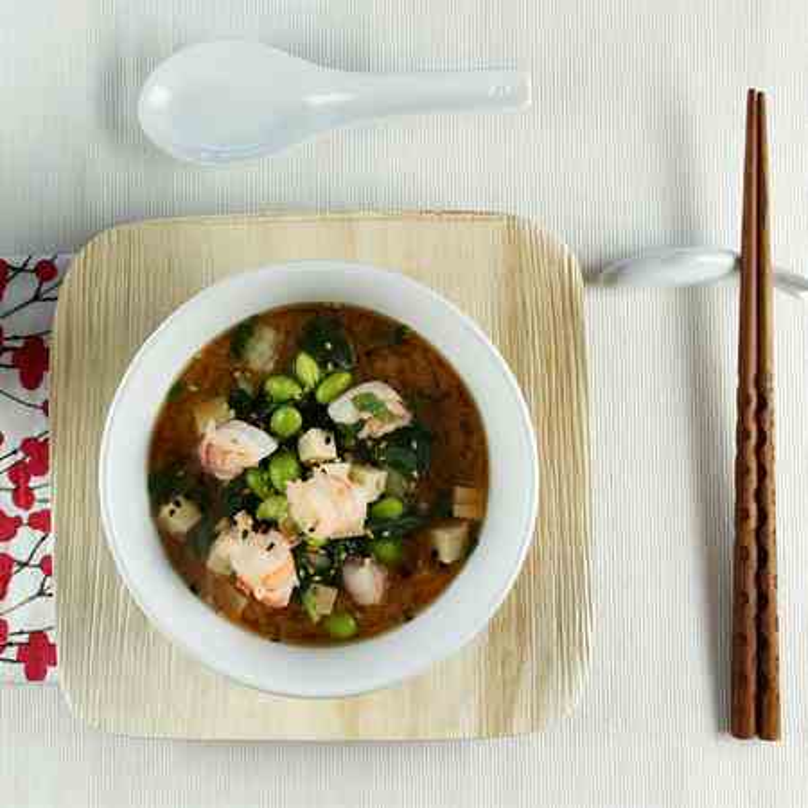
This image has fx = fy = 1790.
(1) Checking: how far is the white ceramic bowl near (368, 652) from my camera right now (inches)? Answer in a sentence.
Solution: Relative to the camera, the white ceramic bowl near (368, 652) sits at a depth of 22.3 in.
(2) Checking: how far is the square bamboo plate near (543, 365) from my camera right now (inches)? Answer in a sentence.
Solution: Relative to the camera, the square bamboo plate near (543, 365) sits at a depth of 24.0 in.
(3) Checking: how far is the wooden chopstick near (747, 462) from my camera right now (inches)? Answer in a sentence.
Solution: Relative to the camera, the wooden chopstick near (747, 462) sits at a depth of 24.8 in.
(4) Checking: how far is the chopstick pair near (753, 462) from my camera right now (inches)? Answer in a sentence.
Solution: Relative to the camera, the chopstick pair near (753, 462) sits at a depth of 24.8 in.
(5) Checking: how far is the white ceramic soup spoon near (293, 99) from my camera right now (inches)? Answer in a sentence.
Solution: Relative to the camera, the white ceramic soup spoon near (293, 99) sits at a depth of 25.3 in.
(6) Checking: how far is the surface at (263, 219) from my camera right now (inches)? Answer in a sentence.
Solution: Relative to the camera, the surface at (263, 219) sits at a depth of 24.1 in.
